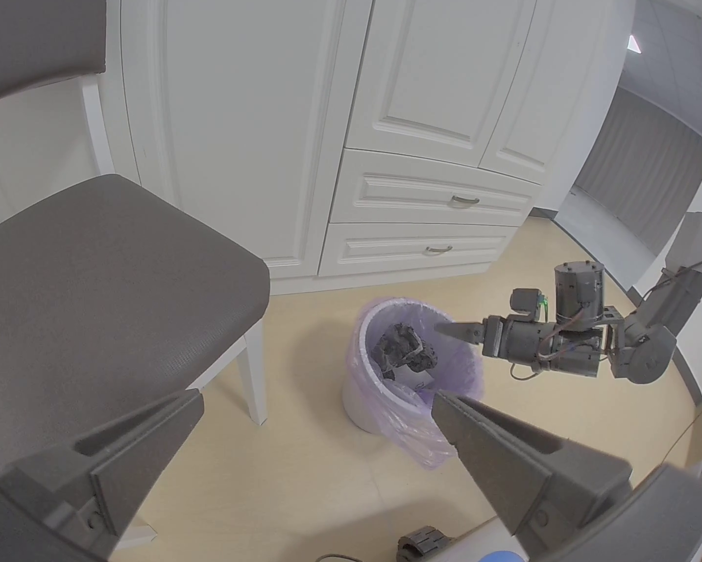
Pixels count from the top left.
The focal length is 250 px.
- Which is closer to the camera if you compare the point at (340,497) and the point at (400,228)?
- the point at (340,497)
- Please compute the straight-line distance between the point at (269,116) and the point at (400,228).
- 17.4 inches
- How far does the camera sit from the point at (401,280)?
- 34.9 inches
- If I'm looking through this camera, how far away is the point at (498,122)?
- 21.3 inches
